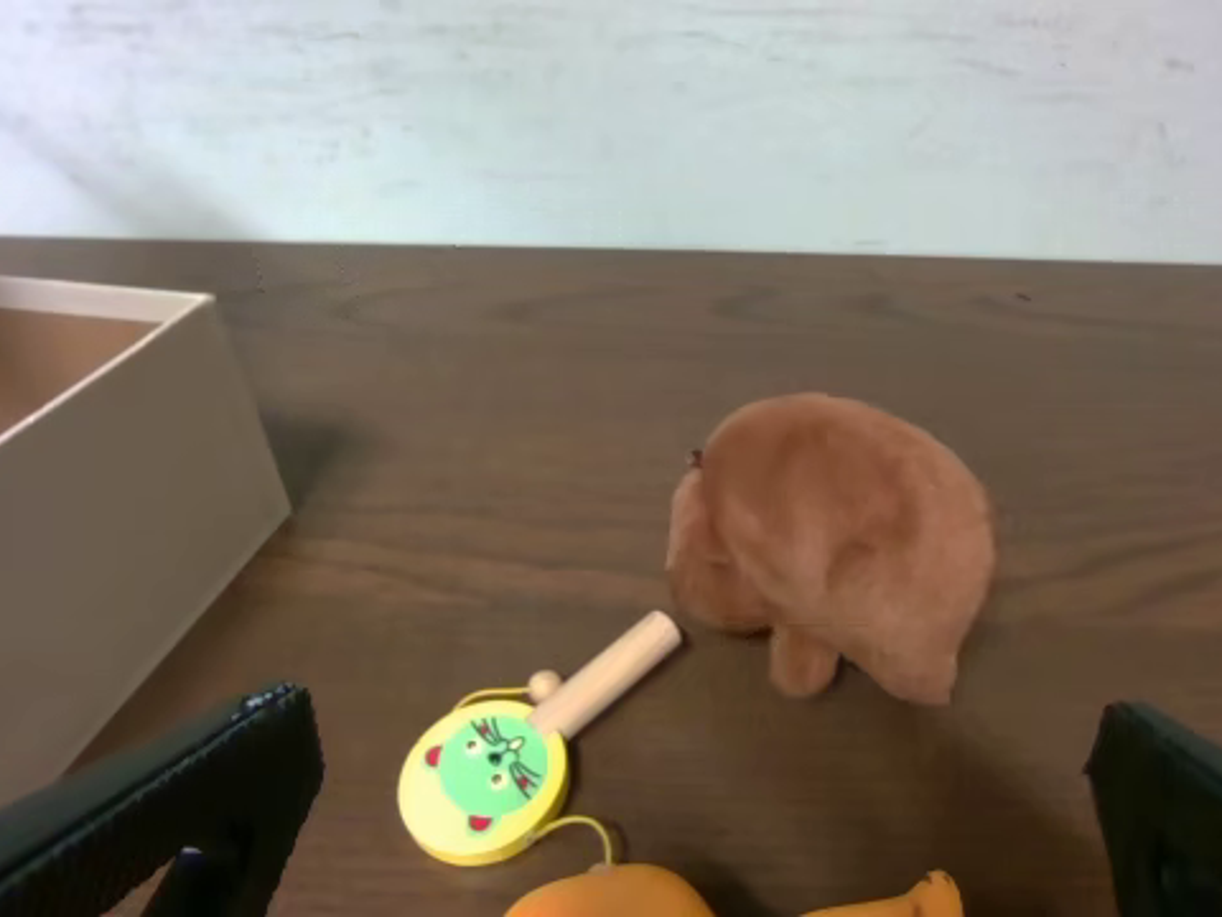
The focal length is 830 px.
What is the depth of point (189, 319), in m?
0.283
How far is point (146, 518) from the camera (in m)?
0.274
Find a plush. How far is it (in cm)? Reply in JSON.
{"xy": [833, 533], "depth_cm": 24.6}
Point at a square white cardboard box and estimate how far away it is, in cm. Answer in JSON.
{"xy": [85, 520], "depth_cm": 25.0}
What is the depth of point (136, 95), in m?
0.549
